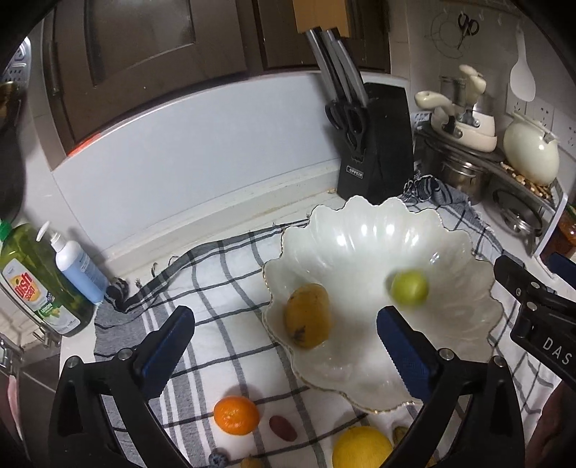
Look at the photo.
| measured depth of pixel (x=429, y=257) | 0.276 m. |
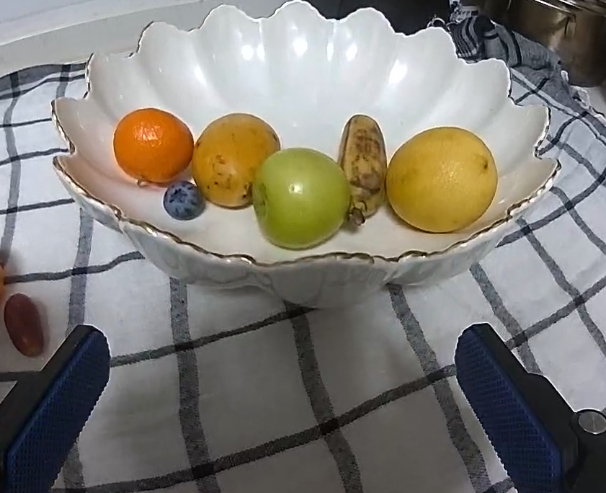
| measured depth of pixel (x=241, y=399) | 0.180 m. |
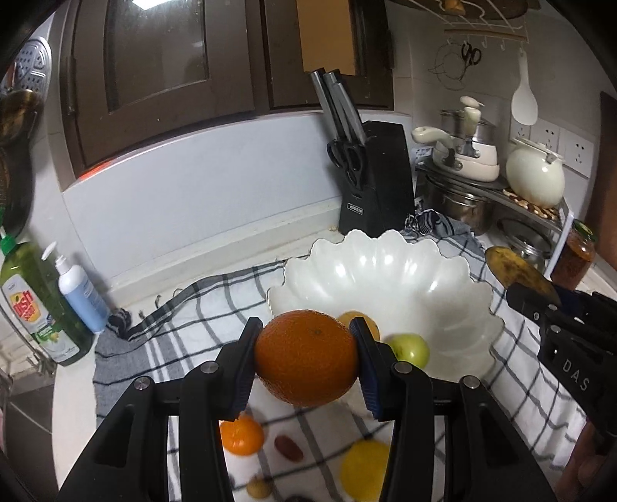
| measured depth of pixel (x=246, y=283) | 0.388 m. |
